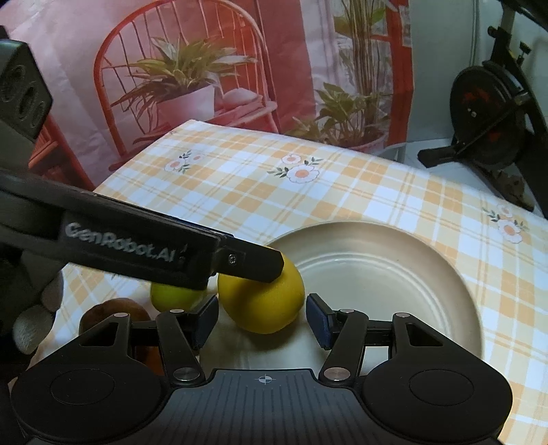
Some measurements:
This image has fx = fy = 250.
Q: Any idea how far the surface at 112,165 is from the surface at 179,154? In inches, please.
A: 11.5
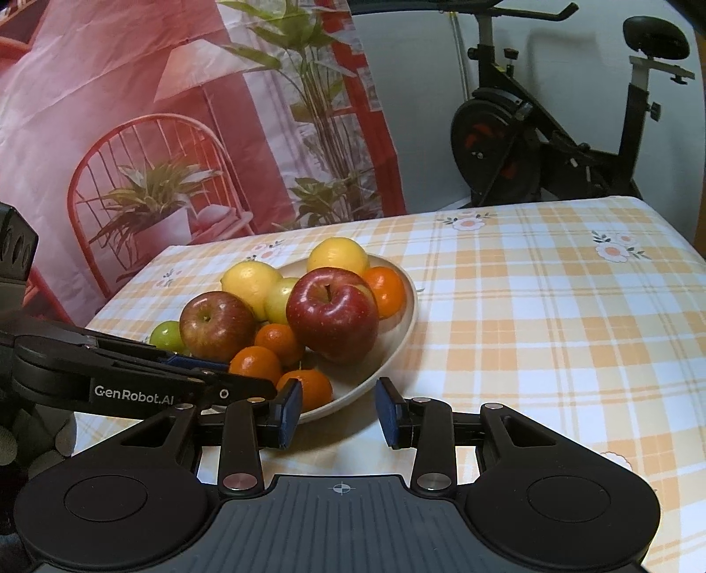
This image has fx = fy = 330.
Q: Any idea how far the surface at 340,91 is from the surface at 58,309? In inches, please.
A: 36.1
